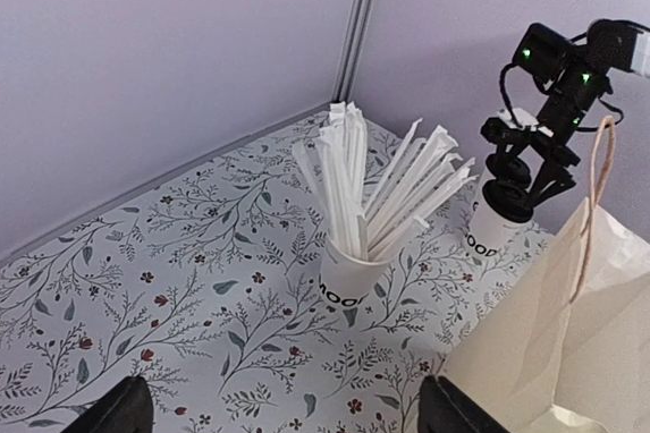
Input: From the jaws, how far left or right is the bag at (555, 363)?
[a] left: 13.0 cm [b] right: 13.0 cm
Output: b
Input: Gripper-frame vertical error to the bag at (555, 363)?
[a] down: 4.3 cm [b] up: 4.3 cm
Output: a
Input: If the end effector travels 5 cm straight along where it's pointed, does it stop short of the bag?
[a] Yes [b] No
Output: b
